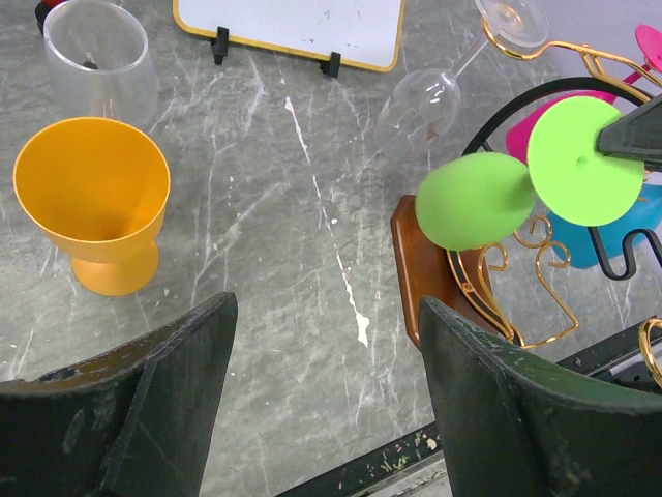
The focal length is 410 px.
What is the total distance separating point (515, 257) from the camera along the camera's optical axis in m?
0.588

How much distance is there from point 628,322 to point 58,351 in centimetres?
77.3

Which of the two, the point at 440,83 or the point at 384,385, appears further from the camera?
the point at 384,385

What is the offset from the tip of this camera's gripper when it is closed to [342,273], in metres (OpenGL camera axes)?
(0.014, -0.007, -0.321)

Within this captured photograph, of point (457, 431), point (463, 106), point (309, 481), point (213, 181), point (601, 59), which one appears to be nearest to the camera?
point (457, 431)

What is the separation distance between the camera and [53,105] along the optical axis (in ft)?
1.322

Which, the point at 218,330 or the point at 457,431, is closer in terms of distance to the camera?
the point at 457,431

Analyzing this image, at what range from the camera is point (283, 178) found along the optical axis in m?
0.480

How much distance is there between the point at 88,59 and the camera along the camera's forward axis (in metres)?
0.272

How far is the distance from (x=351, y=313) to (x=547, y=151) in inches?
11.08

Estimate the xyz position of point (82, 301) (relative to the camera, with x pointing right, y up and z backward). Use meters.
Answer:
(-0.222, -0.045, -0.360)

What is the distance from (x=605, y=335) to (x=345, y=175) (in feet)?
1.543

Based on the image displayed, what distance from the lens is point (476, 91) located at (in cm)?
67.4

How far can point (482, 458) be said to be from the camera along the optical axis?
0.077 meters

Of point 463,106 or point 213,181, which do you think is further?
point 463,106

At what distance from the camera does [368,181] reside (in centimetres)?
52.7

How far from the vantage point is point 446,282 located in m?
0.506

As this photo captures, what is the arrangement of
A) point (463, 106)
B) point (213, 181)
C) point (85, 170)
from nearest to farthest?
1. point (85, 170)
2. point (213, 181)
3. point (463, 106)

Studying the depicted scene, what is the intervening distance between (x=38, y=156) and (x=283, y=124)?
0.306 m

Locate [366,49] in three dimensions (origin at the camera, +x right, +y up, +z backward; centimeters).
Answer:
(5.0, 27.6, -55.1)

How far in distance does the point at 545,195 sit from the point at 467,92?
50.6 cm

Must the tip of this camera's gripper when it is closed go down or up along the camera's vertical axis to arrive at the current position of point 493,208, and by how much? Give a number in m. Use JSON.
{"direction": "up", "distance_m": 0.052}

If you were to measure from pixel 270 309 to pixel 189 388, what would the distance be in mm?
328

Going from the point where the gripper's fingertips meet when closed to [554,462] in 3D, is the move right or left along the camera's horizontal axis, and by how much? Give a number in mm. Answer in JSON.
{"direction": "right", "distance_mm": 29}

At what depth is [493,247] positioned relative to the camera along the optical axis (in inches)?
22.53

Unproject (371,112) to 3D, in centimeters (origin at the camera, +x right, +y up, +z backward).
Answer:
(5.9, 19.5, -56.8)

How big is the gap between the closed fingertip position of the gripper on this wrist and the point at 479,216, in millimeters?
212
